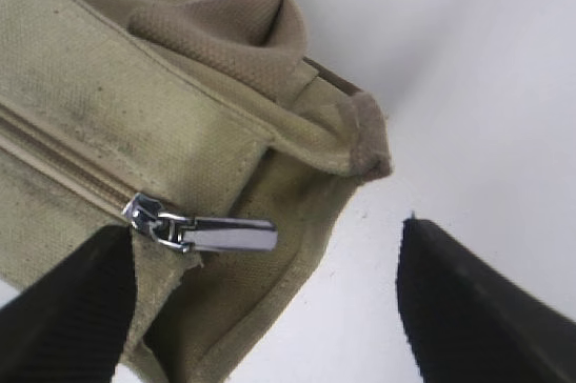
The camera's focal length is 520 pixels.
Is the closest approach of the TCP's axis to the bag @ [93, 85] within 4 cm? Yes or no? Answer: No
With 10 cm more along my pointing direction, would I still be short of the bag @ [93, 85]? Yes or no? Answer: No
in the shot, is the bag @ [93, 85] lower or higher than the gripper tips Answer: Higher
